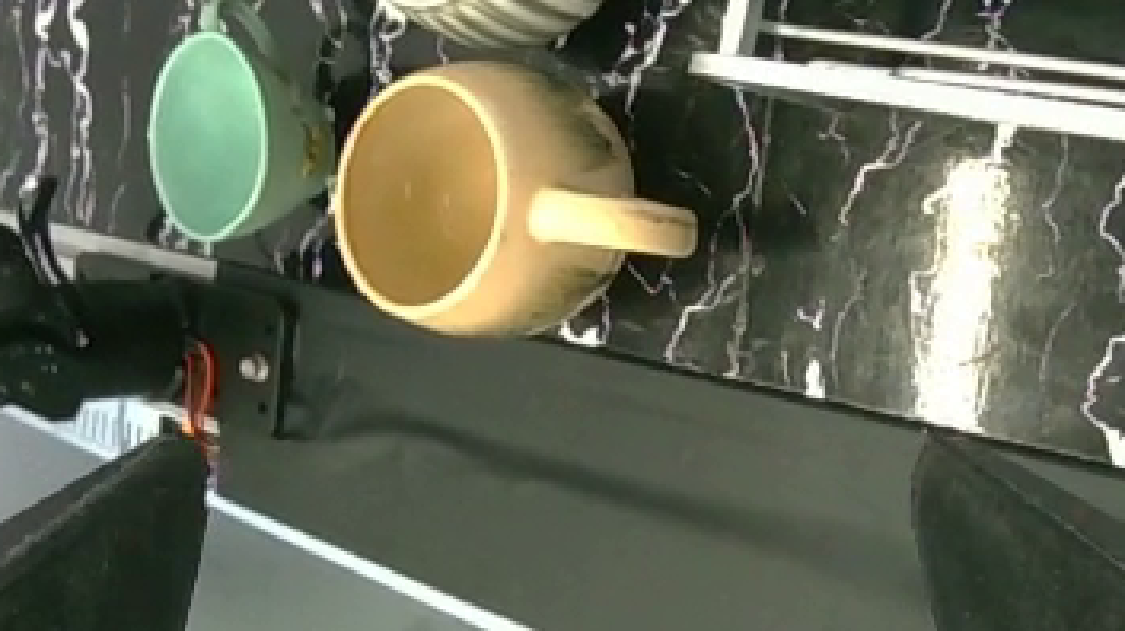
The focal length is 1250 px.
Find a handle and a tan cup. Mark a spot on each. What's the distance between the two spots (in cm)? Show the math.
Handle: pixel (610, 224), depth ≈ 40.2 cm
Tan cup: pixel (463, 180), depth ≈ 48.0 cm
Offset across the image ≈ 5.8 cm
Depth offset = 48.0 − 40.2 = 7.8 cm
Distance = √(offset across the image² + depth offset²) = √(5.8² + 7.8²) = 9.7 cm
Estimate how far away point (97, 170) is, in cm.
73.9
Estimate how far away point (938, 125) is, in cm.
41.0
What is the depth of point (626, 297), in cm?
49.2
